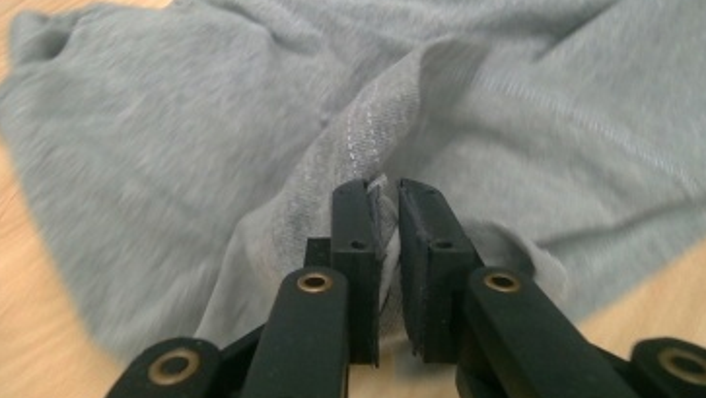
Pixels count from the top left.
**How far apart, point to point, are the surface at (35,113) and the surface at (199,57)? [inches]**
About 2.8in.

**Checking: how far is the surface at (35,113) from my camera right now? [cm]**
About 17.1cm.

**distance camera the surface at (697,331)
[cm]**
About 16.0cm.

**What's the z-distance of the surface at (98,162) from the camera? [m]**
About 0.168m.

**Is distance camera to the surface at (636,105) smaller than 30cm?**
Yes.

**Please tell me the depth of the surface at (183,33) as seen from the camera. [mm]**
About 195mm.

